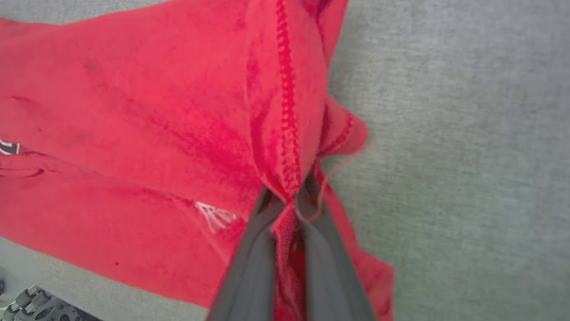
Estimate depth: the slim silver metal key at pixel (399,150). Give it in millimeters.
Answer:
Can't see any slim silver metal key.
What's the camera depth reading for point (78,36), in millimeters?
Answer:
146
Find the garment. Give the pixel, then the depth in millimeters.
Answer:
(158,128), 138 millimetres
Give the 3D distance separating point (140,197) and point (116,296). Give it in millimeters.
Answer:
68
